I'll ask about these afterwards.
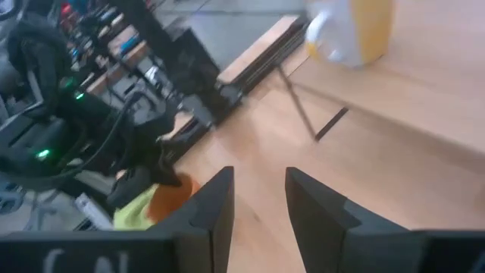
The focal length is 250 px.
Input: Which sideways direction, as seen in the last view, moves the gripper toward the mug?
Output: right
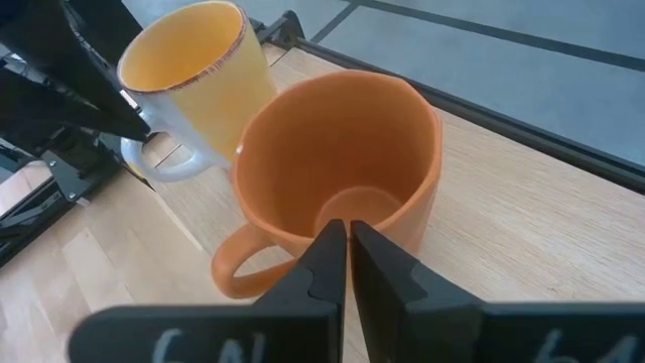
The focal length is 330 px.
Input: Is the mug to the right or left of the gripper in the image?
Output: left
